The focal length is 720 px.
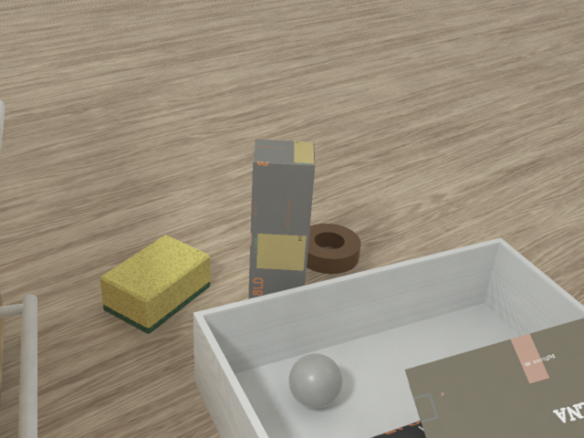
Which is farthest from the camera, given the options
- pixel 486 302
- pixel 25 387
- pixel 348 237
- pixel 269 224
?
pixel 348 237

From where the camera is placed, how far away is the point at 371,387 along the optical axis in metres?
0.599

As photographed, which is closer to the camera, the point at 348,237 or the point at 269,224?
the point at 269,224

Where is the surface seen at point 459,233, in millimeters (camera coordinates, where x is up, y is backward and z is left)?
(-16, -813, -189)

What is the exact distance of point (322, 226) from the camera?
773mm

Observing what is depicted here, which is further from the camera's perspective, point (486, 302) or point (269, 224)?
point (486, 302)

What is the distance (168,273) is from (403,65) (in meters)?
0.754

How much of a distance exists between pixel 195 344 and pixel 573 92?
0.891m

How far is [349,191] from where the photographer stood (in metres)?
0.879

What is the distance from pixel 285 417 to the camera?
1.857 ft

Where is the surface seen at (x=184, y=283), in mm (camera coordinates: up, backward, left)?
(-59, -662, 99)

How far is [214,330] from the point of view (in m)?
0.568

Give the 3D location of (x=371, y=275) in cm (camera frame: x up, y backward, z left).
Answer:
(-4.8, -61.3, -6.8)

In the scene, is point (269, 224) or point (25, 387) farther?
point (269, 224)

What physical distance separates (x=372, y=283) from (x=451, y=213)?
0.264 metres

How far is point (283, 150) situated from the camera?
561 millimetres

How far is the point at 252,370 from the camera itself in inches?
23.89

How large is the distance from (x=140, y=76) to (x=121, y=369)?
0.659 meters

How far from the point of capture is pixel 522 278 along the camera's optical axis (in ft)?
2.118

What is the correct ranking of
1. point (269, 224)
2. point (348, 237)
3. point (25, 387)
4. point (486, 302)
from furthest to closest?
point (348, 237), point (486, 302), point (269, 224), point (25, 387)

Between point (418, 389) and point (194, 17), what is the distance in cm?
110.3

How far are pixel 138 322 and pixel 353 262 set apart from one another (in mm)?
228

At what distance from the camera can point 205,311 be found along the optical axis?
1.830ft
